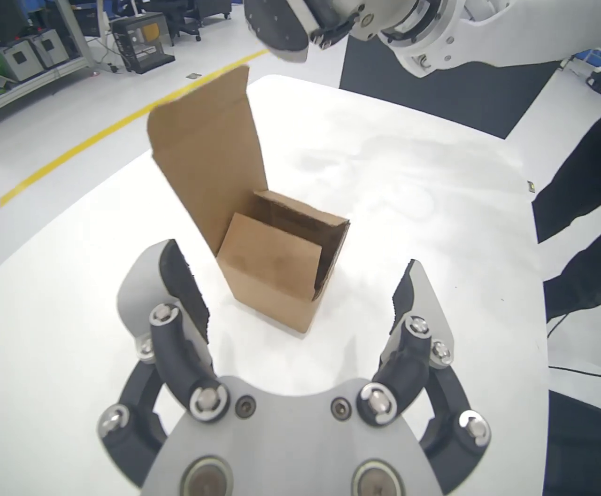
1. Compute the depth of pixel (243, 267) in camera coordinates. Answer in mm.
approx. 163 mm
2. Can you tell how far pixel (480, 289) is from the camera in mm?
approx. 247 mm
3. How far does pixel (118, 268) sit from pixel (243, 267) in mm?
approx. 186 mm
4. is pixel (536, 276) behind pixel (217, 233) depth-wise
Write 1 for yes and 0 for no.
1
